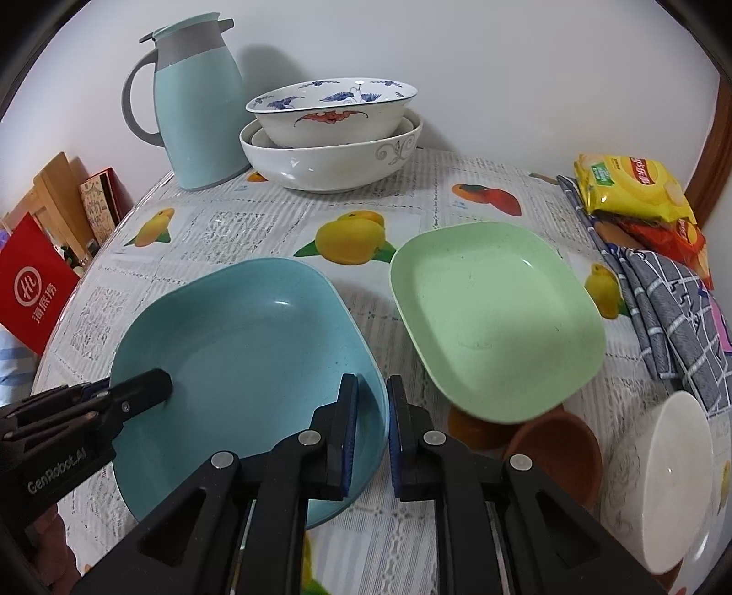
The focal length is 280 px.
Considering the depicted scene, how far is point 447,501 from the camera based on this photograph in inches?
2.00

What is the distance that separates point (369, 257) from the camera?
214 millimetres

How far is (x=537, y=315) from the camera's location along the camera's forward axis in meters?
0.19

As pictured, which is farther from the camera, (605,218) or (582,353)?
(605,218)

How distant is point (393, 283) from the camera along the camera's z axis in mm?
170

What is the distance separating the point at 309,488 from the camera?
2.40 inches

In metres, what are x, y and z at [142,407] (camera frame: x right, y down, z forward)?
(-0.115, 0.048, 0.101)

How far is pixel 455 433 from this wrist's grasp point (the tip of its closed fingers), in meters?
0.06

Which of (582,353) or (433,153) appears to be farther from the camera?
(433,153)

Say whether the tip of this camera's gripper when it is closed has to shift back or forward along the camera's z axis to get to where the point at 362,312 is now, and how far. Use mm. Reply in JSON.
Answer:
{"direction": "forward", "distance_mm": 60}

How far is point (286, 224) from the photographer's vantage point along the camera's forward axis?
24.1 cm

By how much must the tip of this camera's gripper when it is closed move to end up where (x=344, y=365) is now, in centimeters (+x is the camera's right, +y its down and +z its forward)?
(-1.4, -1.1, 0.3)

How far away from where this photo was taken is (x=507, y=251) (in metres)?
0.21

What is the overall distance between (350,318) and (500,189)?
0.28 meters

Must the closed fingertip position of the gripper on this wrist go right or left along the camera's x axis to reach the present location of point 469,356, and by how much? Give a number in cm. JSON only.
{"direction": "right", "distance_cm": 6.1}

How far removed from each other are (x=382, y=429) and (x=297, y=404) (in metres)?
0.06

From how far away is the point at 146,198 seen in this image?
29.4 cm

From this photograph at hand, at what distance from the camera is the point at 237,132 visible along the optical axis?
27.2 centimetres

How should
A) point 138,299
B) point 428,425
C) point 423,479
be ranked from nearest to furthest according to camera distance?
point 423,479 < point 428,425 < point 138,299

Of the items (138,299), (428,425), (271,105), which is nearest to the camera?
(428,425)

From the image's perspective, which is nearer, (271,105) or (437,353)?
(437,353)

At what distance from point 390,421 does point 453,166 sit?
333 millimetres

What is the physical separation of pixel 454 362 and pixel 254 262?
136mm

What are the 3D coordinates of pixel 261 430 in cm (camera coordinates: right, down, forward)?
(-5.6, 6.0, 12.8)

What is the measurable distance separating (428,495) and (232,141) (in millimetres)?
385

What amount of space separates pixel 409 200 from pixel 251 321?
187 millimetres

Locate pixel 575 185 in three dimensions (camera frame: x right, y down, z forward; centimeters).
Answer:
(29.0, -18.0, 29.3)
